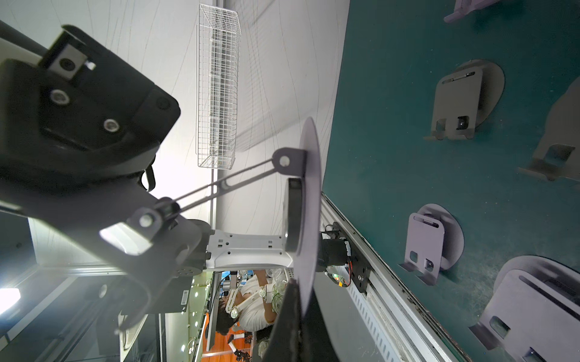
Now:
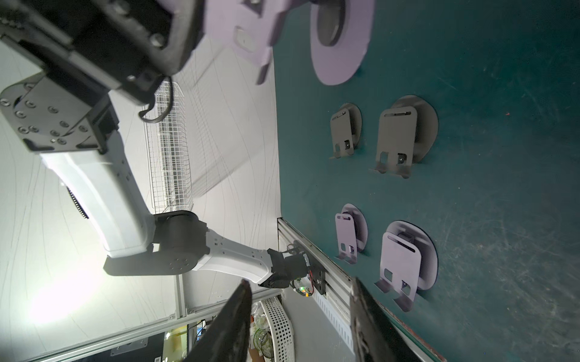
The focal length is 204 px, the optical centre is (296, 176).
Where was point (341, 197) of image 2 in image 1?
[422, 193]
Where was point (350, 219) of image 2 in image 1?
[438, 226]
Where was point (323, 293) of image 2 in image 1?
[363, 292]
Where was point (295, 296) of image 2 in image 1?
[326, 280]
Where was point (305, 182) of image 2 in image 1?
[365, 161]
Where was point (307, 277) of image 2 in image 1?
[345, 267]
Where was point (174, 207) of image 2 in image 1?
[216, 158]
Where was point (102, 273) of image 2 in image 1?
hidden
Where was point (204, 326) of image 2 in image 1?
[229, 274]
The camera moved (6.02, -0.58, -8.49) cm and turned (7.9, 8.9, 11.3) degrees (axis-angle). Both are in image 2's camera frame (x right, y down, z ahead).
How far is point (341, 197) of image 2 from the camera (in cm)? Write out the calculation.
Same point in image 1: (422, 193)
Lens distortion: small
With the camera's turn undone = (422, 193) rotated by (-7.9, -8.9, -11.3) degrees = (387, 199)
Disparity in x = 387 - 341 = 46 px
Pixels from centre = 387 - 296 = 91 px
Depth = (focal length * move right - pixels from centre * move ahead) / disparity = (204 * 6.02 - 91 * (-8.49)) / 46 = (1228.08 - (-772.59)) / 46 = 2000.67 / 46 = 43.5 cm
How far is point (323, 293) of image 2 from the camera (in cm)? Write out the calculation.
Same point in image 1: (363, 292)
Lens distortion: small, but non-square pixels can throw off triangulation
Depth by eye: about 52.5 cm
